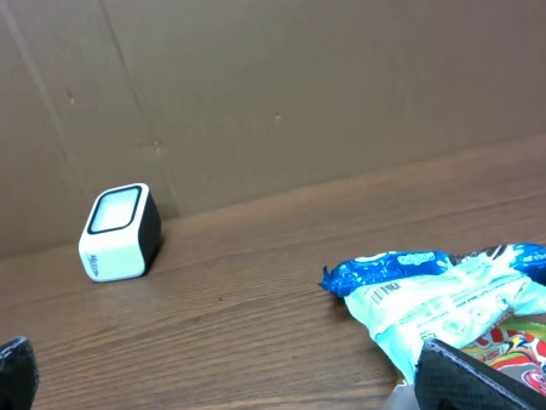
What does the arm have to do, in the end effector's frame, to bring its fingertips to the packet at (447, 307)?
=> It's 143 mm right, 87 mm down and 134 mm forward.
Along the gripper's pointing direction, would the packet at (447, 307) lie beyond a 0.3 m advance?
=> no
